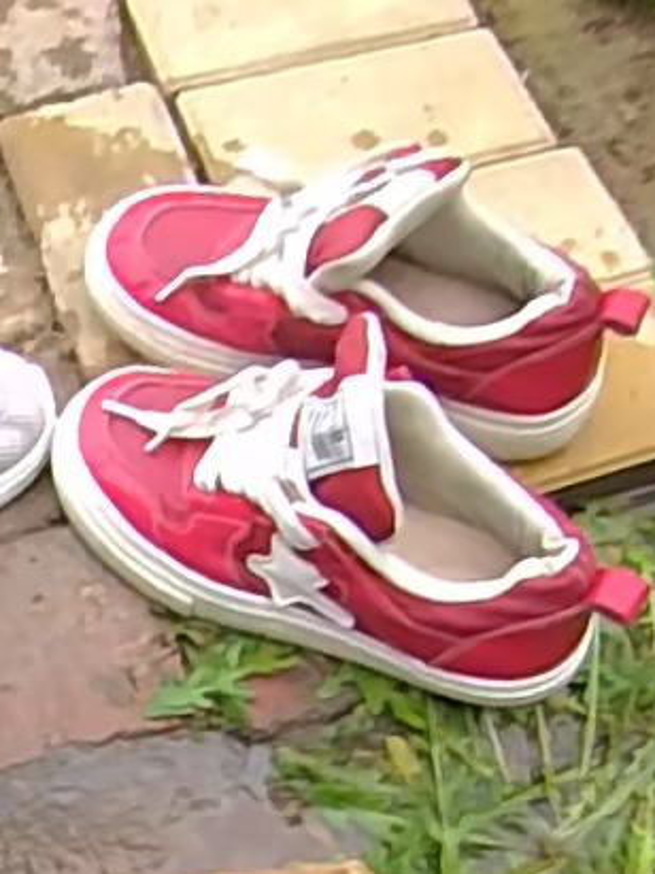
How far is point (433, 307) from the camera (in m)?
0.531
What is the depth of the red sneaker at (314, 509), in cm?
53.2
